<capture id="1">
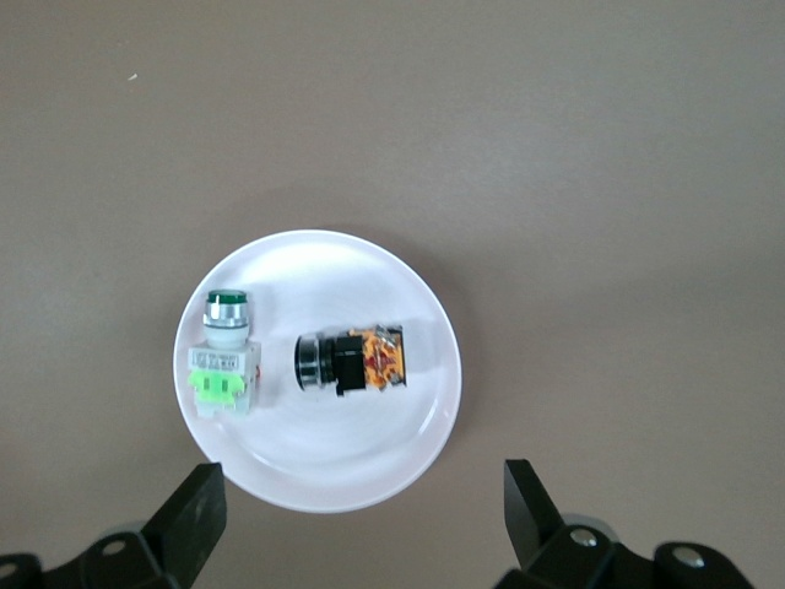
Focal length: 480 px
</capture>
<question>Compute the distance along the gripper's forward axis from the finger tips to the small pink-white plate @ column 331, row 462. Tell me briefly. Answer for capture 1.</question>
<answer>156 millimetres or so.</answer>
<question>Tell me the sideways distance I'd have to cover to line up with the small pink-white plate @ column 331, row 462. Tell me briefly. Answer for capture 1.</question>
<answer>Maybe 31 millimetres to the left.</answer>
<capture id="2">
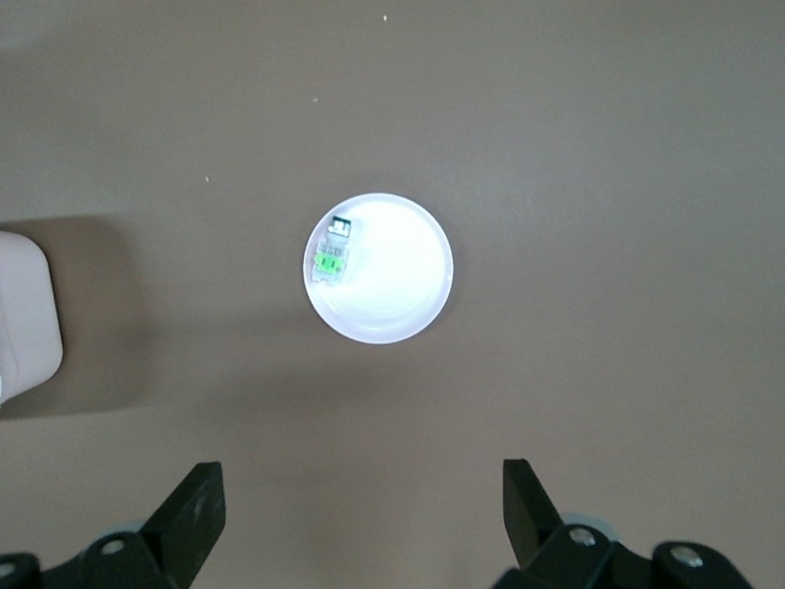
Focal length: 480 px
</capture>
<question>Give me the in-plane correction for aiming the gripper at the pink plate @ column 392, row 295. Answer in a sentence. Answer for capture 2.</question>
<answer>Move 12 millimetres to the right and 10 millimetres up.</answer>
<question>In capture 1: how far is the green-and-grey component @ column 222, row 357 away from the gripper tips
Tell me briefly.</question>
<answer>160 millimetres.</answer>
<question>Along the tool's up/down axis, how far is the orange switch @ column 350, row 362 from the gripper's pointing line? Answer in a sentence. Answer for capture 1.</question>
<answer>The orange switch @ column 350, row 362 is 6 millimetres up.</answer>
